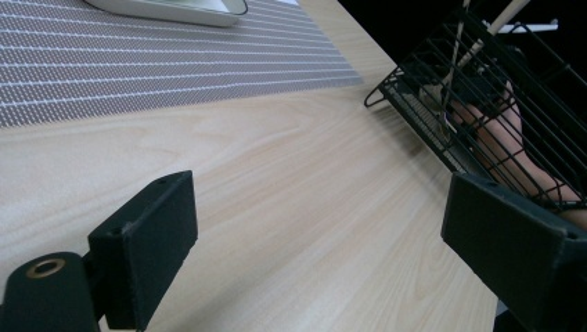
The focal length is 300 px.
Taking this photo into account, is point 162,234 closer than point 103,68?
Yes

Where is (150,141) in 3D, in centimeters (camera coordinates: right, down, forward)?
(-8.2, -1.4, 17.1)

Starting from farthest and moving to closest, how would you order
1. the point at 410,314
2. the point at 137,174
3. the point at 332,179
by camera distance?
1. the point at 332,179
2. the point at 410,314
3. the point at 137,174

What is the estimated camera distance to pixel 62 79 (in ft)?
0.536

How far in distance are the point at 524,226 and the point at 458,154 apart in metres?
0.366

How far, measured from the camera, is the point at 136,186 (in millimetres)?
152

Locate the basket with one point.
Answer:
[478,89]

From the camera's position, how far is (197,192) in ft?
0.553

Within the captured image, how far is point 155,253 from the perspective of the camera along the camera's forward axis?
7.0cm

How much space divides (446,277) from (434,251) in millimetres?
23

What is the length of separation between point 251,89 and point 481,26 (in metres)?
0.205

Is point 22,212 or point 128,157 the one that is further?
point 128,157

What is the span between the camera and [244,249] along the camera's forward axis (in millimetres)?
164

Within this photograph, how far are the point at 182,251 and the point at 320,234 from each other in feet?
0.418

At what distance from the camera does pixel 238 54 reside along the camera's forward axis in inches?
10.64

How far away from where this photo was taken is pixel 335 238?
0.676 ft

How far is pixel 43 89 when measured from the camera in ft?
0.505

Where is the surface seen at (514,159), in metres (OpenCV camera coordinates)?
(0.252, -0.007, 0.340)

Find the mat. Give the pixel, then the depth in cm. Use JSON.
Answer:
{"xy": [139, 62], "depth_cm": 20.0}
